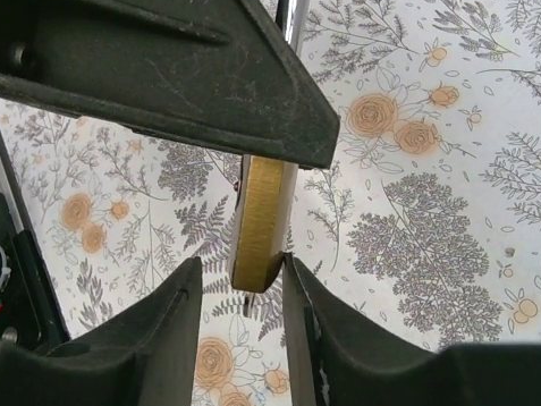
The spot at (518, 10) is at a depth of 35.1cm.
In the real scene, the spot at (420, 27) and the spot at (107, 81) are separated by 34.1cm, point to point.
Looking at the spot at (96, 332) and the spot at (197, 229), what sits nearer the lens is the spot at (96, 332).
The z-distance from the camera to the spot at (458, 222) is 31.9cm.
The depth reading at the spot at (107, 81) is 9.9cm.
